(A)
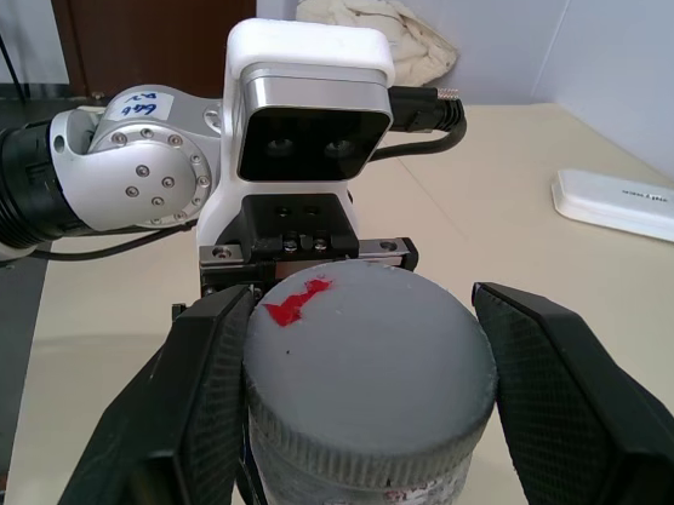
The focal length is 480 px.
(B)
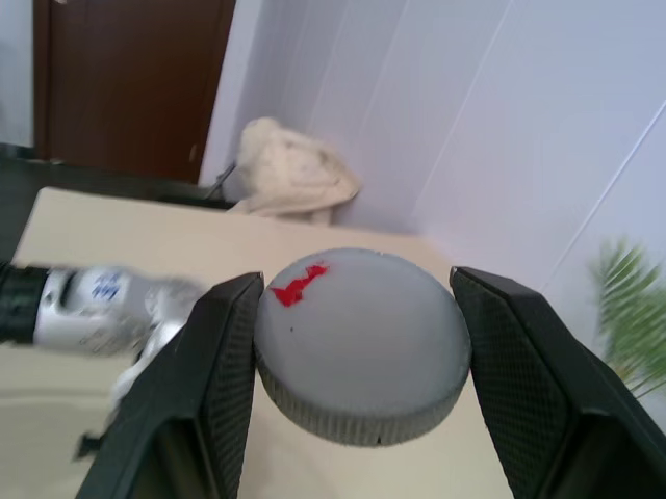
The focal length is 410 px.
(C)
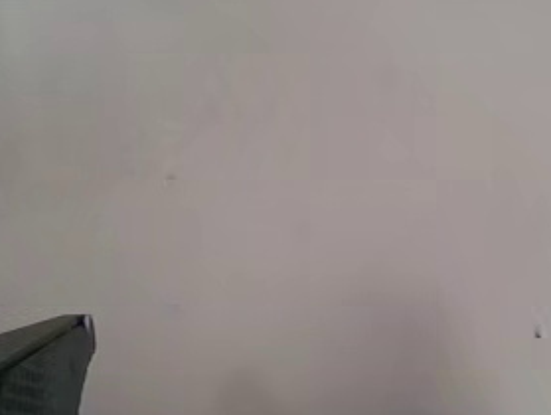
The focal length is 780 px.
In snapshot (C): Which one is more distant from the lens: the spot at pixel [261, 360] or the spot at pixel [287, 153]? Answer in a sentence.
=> The spot at pixel [287, 153] is farther.
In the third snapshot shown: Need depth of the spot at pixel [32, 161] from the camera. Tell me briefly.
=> Roughly 169 mm from the viewpoint.
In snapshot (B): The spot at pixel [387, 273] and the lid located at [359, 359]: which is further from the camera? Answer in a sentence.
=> The spot at pixel [387, 273] is more distant.
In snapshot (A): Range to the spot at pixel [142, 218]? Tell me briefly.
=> Somewhere near 231 mm.
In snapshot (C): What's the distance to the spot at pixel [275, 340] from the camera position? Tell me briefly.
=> 140 mm or so.
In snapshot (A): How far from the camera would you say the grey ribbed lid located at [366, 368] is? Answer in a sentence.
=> The grey ribbed lid located at [366, 368] sits about 86 mm away.
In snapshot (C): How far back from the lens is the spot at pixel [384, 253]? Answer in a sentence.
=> The camera is 157 mm from the spot at pixel [384, 253].
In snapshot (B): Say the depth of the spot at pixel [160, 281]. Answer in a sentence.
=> It's 317 mm away.
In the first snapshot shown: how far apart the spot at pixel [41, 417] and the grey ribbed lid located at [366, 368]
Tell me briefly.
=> roughly 267 mm
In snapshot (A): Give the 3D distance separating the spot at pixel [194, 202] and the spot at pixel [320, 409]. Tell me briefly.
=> 173 mm or so.
